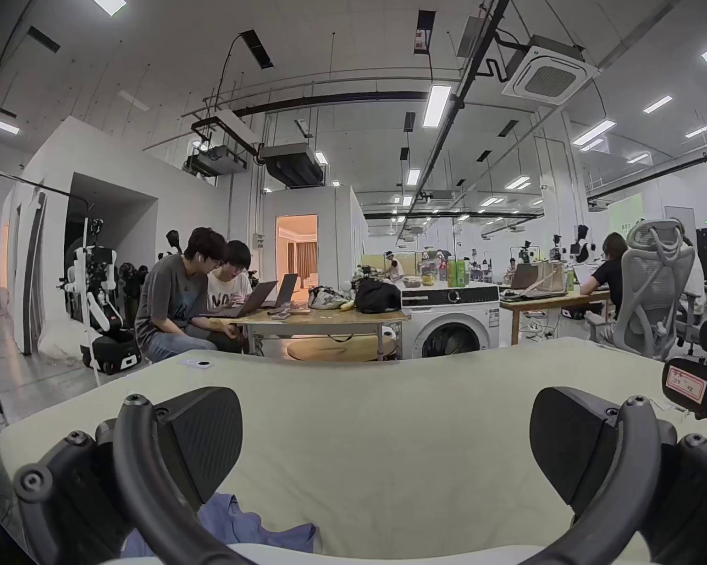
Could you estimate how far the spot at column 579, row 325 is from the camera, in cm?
That's 305.5 centimetres.
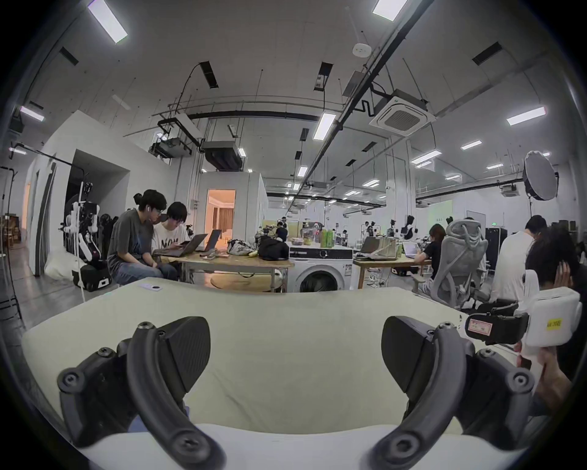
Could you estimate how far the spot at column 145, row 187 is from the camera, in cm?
That's 372.0 centimetres.
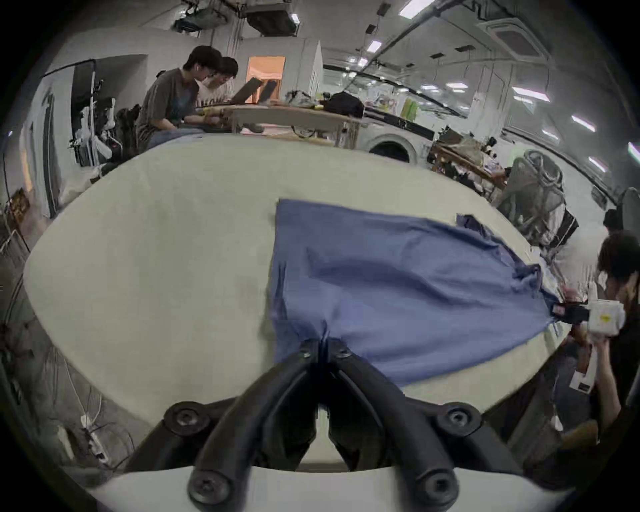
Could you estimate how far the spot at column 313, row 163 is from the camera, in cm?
That's 54.3 centimetres.
